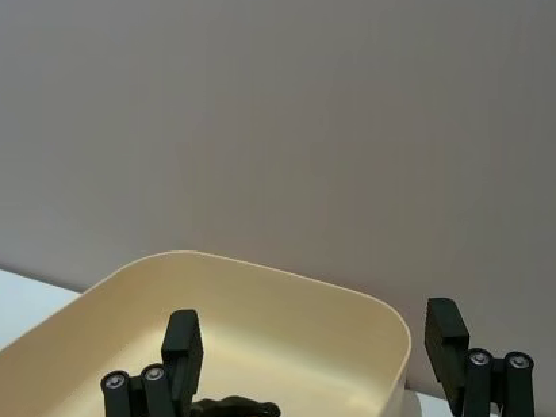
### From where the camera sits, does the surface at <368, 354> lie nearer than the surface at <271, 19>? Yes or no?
No

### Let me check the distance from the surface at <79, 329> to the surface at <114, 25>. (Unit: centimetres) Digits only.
22.5

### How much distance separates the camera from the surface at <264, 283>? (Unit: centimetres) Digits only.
42.2

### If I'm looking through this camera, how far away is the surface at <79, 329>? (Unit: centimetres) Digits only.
40.7

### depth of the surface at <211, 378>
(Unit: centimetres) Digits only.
42.6

